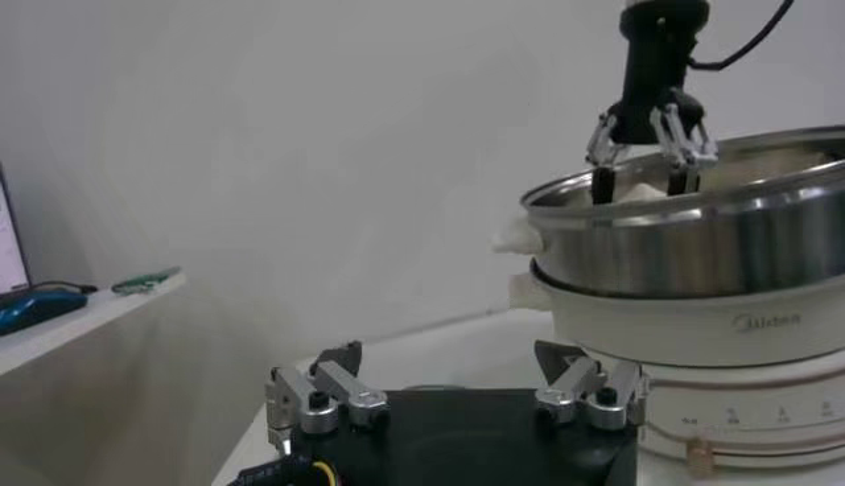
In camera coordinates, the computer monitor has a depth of 68.0 centimetres.
